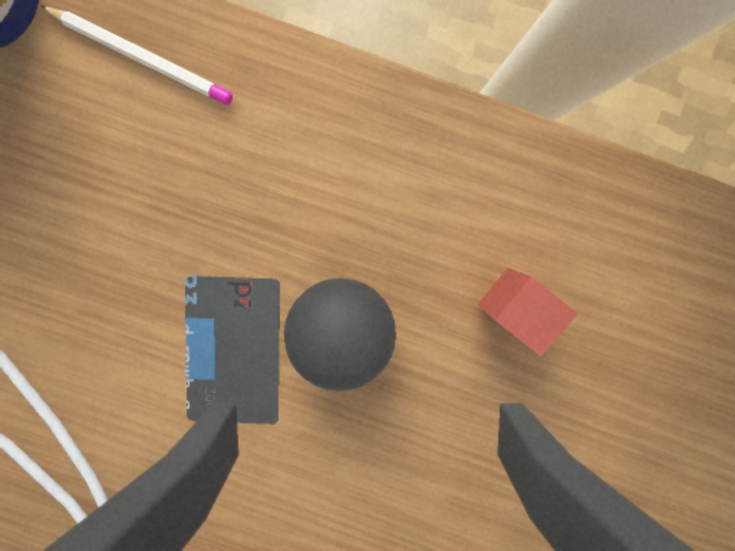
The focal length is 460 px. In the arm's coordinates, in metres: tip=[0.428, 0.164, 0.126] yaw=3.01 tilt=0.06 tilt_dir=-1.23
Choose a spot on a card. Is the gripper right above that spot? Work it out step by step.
Card: pixel (233, 346)
Where the gripper would land: (373, 327)
Offset right in the picture ≈ -0.081 m
Offset up in the picture ≈ -0.023 m
Picture right, in the arm's axes = (cos(yaw), sin(yaw)) = (cos(3.01), sin(3.01)) = (-0.991, 0.131)
Picture up, in the arm's axes = (-sin(yaw), cos(yaw)) = (-0.131, -0.991)
Move = offset right × picture right + offset up × picture up = -0.081 × (-0.991, 0.131) + (-0.023) × (-0.131, -0.991) = (0.083, 0.012) m
Target = tip + move = (0.428, 0.164) + (0.083, 0.012) = (0.511, 0.176) m
Distance to move = √(0.083² + 0.012²) = 0.084 m
Lined up (within 0.02 m)? 0.084 ≥ 0.02, so no
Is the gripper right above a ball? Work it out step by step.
Ball: pixel (339, 335)
Where the gripper would land: (373, 327)
Offset right in the picture ≈ -0.015 m
Offset up in the picture ≈ -0.002 m
Picture right, in the arm's axes = (cos(yaw), sin(yaw)) = (cos(3.01), sin(3.01)) = (-0.991, 0.131)
Picture up, in the arm's axes = (-sin(yaw), cos(yaw)) = (-0.131, -0.991)
Move = offset right × picture right + offset up × picture up = -0.015 × (-0.991, 0.131) + (-0.002) × (-0.131, -0.991) = (0.015, 0.000) m
Target = tip + move = (0.428, 0.164) + (0.015, 0.000) = (0.443, 0.164) m
Distance to move = √(0.015² + 0.000²) = 0.015 m
Lined up (within 0.02 m)? 0.015 < 0.02, so yes
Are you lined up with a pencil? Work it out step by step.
Pencil: pixel (141, 55)
Where the gripper would land: (373, 327)
Offset right in the picture ≈ -0.123 m
Offset up in the picture ≈ 0.135 m
Picture right, in the arm's axes = (cos(yaw), sin(yaw)) = (cos(3.01), sin(3.01)) = (-0.991, 0.131)
Picture up, in the arm's axes = (-sin(yaw), cos(yaw)) = (-0.131, -0.991)
Move = offset right × picture right + offset up × picture up = -0.123 × (-0.991, 0.131) + 0.135 × (-0.131, -0.991) = (0.104, -0.150) m
Target = tip + move = (0.428, 0.164) + (0.104, -0.150) = (0.532, 0.014) m
Distance to move = √(0.104² + (-0.150)²) = 0.183 m
Lined up (within 0.02 m)? 0.183 ≥ 0.02, so no
